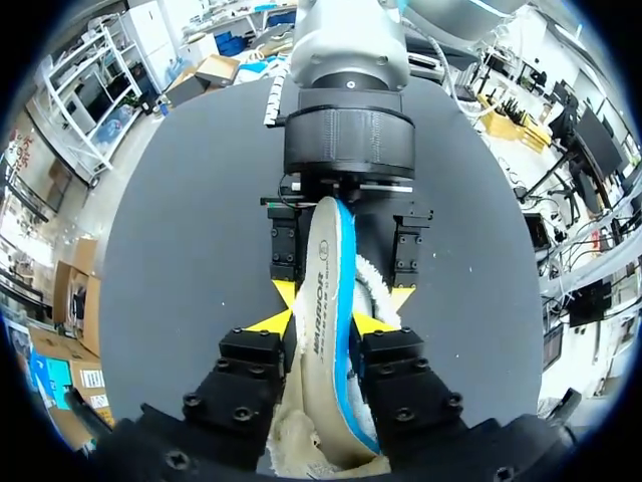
Quick one: depth of the insole at (323, 272)? Not visible? Then just say 'skip'.
4.2 inches.
Tell me how far into the scene point (347, 242) sits, measured from the camera.
4.0 inches.
